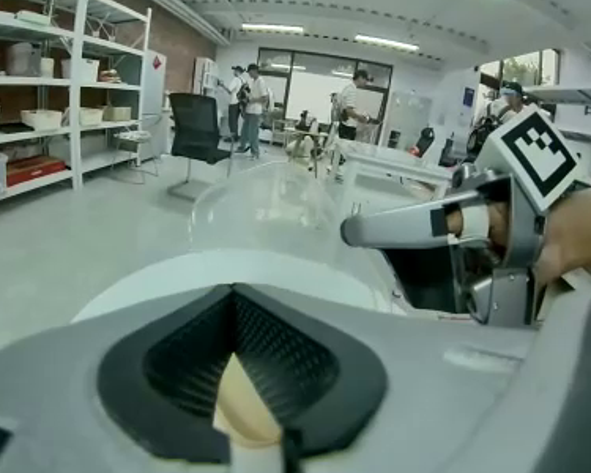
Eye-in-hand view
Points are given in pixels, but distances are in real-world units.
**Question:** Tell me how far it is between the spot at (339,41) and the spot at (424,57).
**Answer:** 1.970 metres or so.

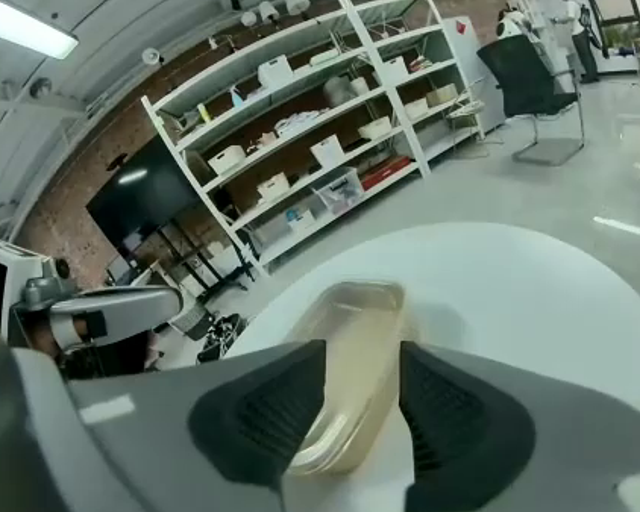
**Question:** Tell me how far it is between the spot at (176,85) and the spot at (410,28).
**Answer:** 2.822 metres or so.

